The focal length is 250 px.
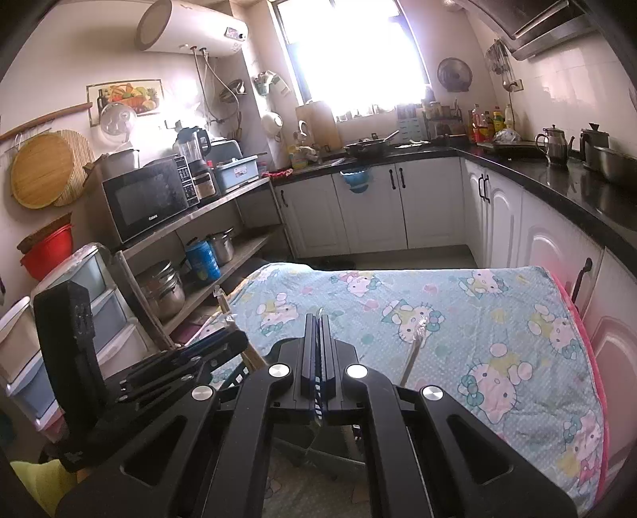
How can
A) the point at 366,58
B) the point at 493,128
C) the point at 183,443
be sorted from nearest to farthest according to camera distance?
the point at 183,443
the point at 493,128
the point at 366,58

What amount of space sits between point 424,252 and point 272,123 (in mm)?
1522

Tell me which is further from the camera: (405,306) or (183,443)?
(405,306)

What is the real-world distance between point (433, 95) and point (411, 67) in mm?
325

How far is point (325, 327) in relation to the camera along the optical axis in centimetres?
11.0

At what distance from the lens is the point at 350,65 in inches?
62.23

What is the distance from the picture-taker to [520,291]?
0.347 meters

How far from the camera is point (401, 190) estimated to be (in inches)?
54.59

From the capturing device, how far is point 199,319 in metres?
1.033

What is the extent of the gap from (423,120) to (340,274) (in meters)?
1.643

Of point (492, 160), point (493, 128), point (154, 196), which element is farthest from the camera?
point (493, 128)

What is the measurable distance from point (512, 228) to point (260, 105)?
191.8 cm

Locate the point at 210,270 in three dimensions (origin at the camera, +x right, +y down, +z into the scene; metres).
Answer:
(-0.510, 0.038, 1.104)

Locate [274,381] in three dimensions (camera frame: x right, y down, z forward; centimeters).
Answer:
(-1.4, 3.9, 7.3)

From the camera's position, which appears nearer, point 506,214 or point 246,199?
point 506,214

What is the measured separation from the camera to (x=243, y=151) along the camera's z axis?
1.811m

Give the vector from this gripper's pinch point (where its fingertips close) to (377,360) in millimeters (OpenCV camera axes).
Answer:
(92, 110, 211)

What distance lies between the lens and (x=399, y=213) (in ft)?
4.808

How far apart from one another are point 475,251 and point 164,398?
59.26 inches

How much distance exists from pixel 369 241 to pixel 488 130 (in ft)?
3.837

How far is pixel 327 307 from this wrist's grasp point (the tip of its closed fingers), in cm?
36.7

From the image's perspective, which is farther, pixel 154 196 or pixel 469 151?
pixel 469 151

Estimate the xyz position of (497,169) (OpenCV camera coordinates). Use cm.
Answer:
(62.2, -31.9, 62.0)

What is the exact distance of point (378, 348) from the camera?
36.1 cm

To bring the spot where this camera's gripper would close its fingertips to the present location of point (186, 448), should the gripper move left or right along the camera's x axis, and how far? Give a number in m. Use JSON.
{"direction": "left", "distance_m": 0.034}

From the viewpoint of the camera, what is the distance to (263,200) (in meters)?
1.714

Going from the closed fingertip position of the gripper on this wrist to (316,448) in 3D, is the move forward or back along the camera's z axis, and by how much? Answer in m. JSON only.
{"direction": "forward", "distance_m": 0.026}
